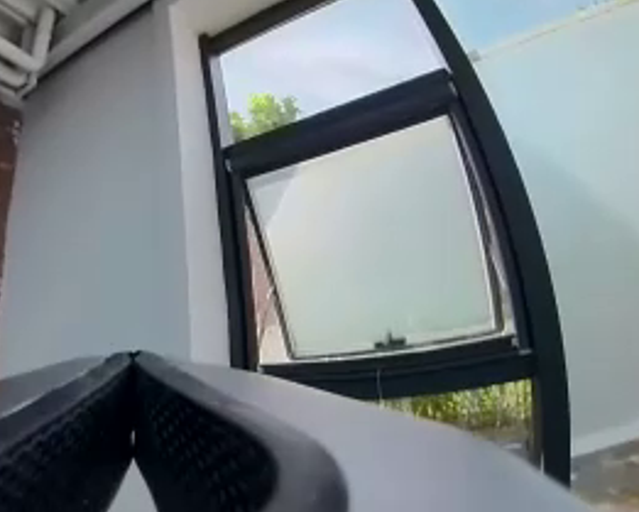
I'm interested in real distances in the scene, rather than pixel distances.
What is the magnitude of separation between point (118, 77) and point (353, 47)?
3.410 ft

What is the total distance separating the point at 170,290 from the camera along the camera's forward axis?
1.101 metres

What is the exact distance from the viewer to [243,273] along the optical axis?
1.356 meters

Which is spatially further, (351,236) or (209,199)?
(351,236)

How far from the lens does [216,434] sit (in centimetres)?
8.1

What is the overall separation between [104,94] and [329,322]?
1.403m

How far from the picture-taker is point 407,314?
5.094ft

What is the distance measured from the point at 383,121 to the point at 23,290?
65.23 inches

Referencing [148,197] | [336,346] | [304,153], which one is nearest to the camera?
[148,197]

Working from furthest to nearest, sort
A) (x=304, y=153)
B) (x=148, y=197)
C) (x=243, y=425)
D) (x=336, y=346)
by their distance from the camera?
(x=336, y=346)
(x=304, y=153)
(x=148, y=197)
(x=243, y=425)

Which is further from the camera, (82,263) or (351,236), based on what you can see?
(351,236)

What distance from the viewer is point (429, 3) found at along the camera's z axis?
1262 mm

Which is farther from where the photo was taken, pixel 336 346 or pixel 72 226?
pixel 336 346

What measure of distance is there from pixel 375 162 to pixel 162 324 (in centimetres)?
95.1

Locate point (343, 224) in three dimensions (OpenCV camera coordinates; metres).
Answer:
(0.095, -0.120, 1.518)

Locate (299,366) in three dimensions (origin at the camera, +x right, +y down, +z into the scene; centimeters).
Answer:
(-5.1, 35.7, 127.2)

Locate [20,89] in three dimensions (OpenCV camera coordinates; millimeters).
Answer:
(-1480, -845, 1335)

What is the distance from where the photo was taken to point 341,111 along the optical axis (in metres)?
1.341

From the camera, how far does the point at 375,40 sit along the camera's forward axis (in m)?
1.438

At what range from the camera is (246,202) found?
4.831 ft

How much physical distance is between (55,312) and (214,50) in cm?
143.9

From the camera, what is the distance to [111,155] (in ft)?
4.188

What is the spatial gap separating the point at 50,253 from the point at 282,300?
1.027 m
